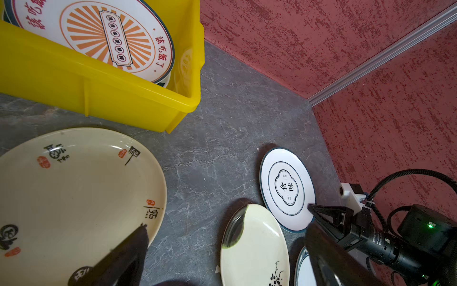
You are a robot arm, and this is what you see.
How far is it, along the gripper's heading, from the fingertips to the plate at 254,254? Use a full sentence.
To be level with the plate at 254,254, the gripper must still advance 0.103 m.
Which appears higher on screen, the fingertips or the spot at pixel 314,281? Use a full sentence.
The fingertips are higher in the shot.
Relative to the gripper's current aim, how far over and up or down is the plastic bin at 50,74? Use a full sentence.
Before approaching the plastic bin, the arm must first move 0.157 m left and 0.074 m up.
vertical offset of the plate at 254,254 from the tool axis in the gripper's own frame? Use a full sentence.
In the gripper frame, the vertical correction needed to align with the plate at 254,254 is 0.195 m down.
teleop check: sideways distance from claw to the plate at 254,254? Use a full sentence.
The lateral shift required before the jaws line up with the plate at 254,254 is 0.050 m right.
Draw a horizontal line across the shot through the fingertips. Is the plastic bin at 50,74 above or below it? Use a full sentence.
The plastic bin at 50,74 appears above the fingertips in the shot.
